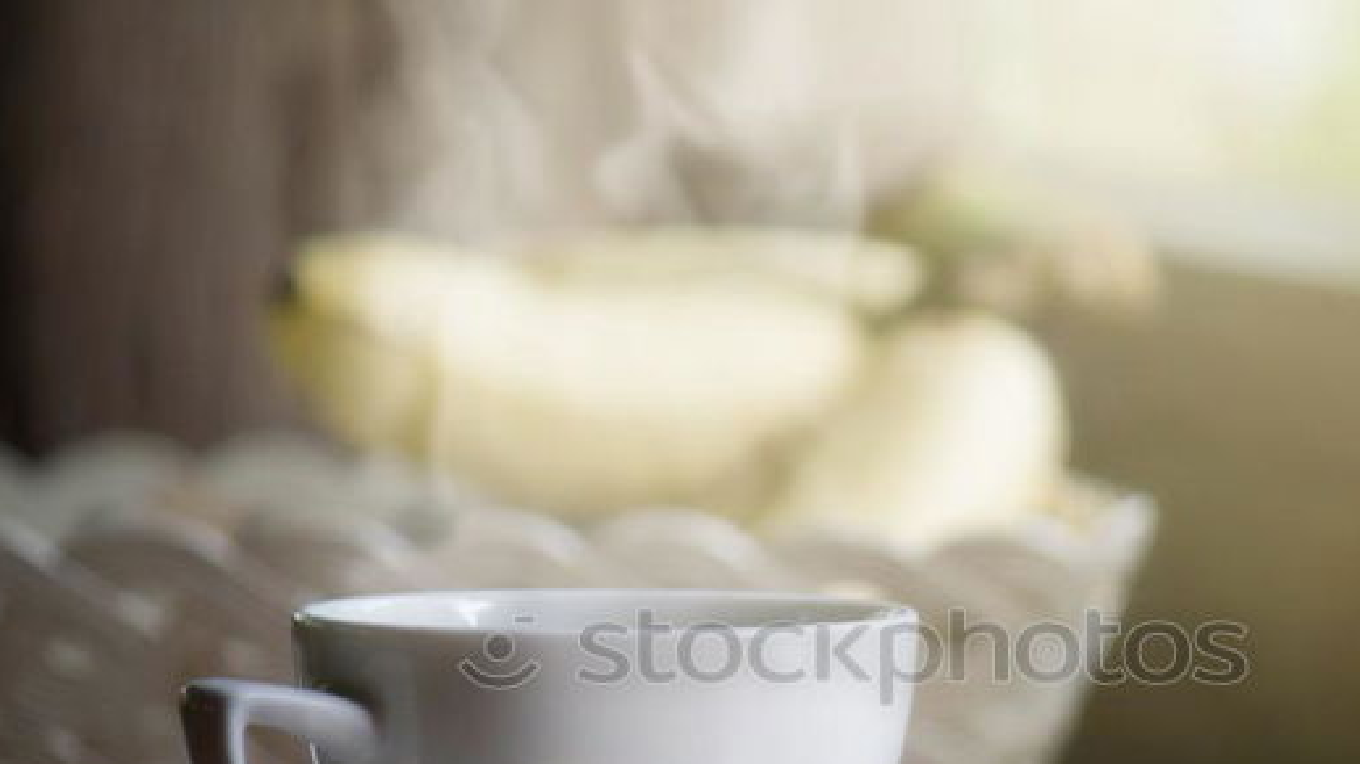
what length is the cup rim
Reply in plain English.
I'd put the cup rim at 0.089 m.
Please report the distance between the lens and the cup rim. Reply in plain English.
It's about 0.533 m away.
